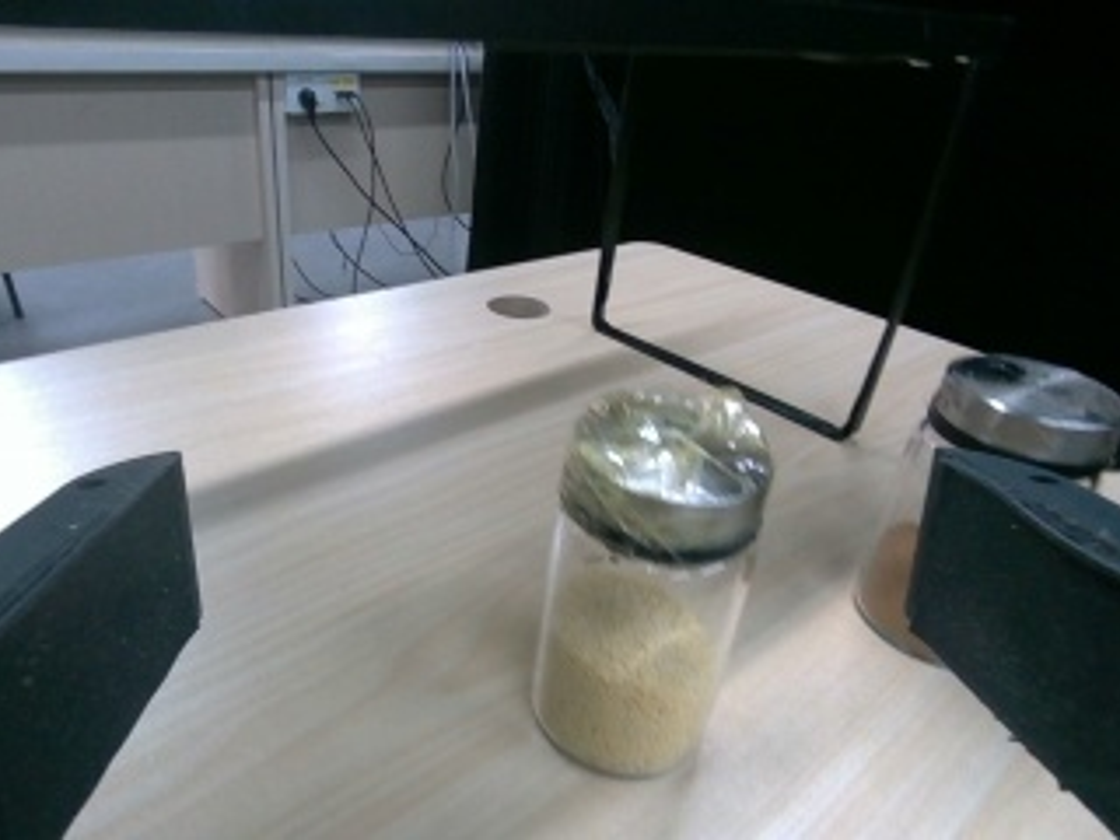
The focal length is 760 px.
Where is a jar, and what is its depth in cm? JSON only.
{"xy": [666, 463], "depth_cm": 19.5}
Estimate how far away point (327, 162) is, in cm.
169.0
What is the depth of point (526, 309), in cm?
59.2
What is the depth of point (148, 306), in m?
2.18
